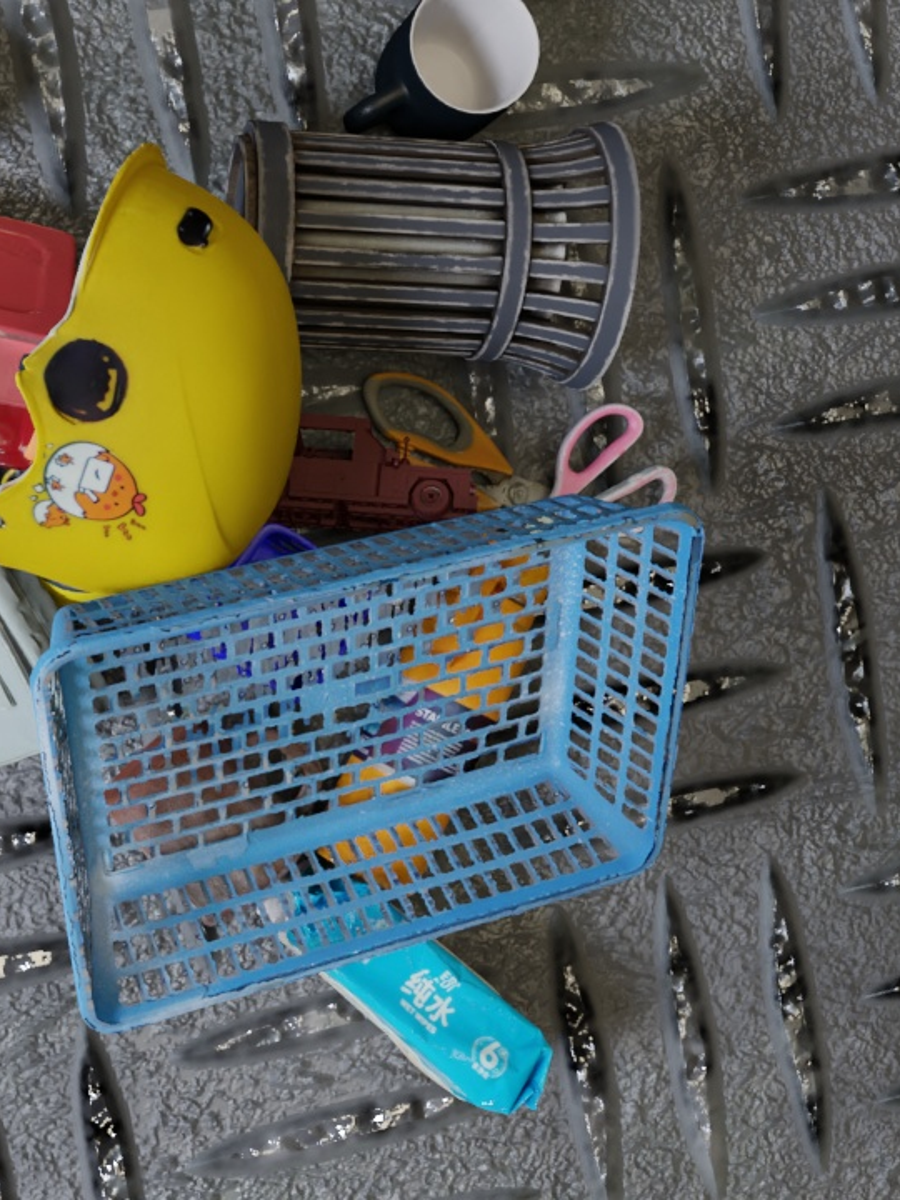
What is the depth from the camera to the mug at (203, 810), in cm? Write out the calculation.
Edge pixels: (100, 792), (339, 790)
Actual size across the view ≈ 15.0 cm
Size in the image = sqrt((339 - 100)^2 + (792 - 790)^2) = 239 px
Focal length ≈ 1530 px
Distance = focal length * actual size / size in the image = 1530 * 15.0 / 239 = 96.0 cm
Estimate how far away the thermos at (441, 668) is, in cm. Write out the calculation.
Edge pixels: (532, 554), (365, 878)
Actual size across the view ≈ 23.5 cm
Size in the image = sqrt((532 - 365)^2 + (878 - 554)^2) = 365 px
Distance = focal length * actual size / size in the image = 1530 * 23.5 / 365 = 98.5 cm
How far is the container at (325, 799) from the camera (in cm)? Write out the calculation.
Edge pixels: (48, 808), (687, 663)
Actual size across the view ≈ 36.2 cm
Size in the image = sqrt((687 - 48)^2 + (808 - 663)^2) = 655 px
Distance = focal length * actual size / size in the image = 1530 * 36.2 / 655 = 84.6 cm
